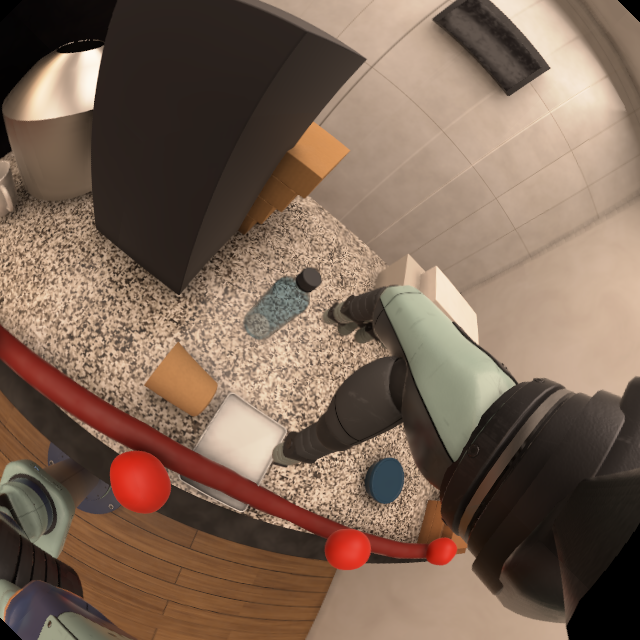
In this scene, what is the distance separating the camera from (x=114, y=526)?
742mm

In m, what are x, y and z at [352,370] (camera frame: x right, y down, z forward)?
(0.078, 0.120, 0.618)

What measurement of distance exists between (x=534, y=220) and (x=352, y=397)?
2159 millimetres

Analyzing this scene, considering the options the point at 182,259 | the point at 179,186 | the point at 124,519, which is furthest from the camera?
the point at 124,519

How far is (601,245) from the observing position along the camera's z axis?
1004 millimetres

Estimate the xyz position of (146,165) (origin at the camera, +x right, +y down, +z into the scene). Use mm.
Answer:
(-210, -187, 232)

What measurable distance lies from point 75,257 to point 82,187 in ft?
0.536

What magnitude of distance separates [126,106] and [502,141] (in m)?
1.886

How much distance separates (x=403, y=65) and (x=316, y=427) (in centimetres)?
185.2

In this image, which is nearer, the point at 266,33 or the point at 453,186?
the point at 266,33

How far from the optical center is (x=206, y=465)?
1.064 feet

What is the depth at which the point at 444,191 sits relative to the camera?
5.090 ft

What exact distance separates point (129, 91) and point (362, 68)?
5.423ft

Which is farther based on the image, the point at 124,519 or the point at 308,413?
the point at 124,519

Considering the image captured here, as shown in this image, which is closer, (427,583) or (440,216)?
(427,583)

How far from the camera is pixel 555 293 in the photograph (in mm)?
1262

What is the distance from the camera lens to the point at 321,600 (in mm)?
1097

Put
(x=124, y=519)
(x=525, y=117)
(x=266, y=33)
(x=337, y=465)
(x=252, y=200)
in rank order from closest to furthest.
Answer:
(x=266, y=33) → (x=252, y=200) → (x=337, y=465) → (x=124, y=519) → (x=525, y=117)

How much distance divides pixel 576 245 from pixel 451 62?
1502mm

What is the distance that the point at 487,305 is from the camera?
1788mm

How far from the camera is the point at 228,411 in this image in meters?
0.418

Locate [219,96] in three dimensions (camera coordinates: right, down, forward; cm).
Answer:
(-8.7, -19.3, 15.8)

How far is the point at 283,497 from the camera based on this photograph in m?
0.410
